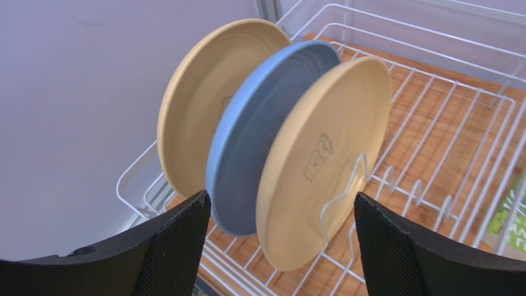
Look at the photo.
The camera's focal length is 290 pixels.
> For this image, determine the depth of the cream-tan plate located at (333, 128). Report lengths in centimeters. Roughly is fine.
roughly 25cm
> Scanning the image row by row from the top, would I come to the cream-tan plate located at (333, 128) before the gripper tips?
yes
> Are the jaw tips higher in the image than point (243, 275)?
yes
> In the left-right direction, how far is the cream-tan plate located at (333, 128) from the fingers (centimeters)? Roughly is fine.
4cm to the right
